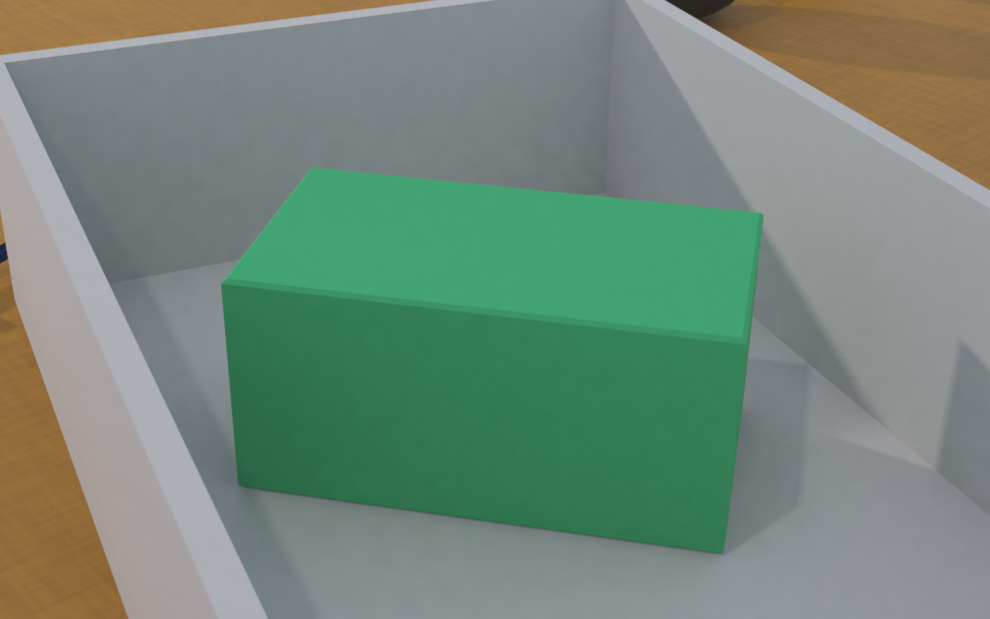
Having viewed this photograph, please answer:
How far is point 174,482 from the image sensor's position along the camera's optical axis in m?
0.246

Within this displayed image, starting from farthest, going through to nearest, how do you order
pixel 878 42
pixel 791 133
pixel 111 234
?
1. pixel 878 42
2. pixel 111 234
3. pixel 791 133

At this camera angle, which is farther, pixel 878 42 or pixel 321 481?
pixel 878 42

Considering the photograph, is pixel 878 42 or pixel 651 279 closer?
pixel 651 279

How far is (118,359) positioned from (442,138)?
0.710ft

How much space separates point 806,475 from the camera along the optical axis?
0.374 m

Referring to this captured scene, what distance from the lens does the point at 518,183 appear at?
0.499m

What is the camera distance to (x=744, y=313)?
12.90 inches

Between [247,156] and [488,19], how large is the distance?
8.5cm

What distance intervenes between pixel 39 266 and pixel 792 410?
0.193 metres

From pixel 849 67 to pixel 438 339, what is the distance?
1.165ft

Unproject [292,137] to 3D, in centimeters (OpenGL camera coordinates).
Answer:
(-6.1, 5.2, -45.8)

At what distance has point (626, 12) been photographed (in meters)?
0.477

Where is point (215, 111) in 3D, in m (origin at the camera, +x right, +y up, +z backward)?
(-0.081, 0.057, -0.444)

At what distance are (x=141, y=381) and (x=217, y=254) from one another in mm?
196

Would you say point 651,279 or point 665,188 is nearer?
point 651,279

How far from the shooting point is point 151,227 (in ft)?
1.483

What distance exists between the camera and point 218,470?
0.372 m

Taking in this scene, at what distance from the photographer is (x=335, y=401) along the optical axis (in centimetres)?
34.7

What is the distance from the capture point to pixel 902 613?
329 millimetres

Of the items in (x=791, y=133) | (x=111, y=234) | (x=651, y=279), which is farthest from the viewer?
(x=111, y=234)

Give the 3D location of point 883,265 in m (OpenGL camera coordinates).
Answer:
(0.097, 0.011, -0.380)

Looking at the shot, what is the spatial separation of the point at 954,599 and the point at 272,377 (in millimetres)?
159
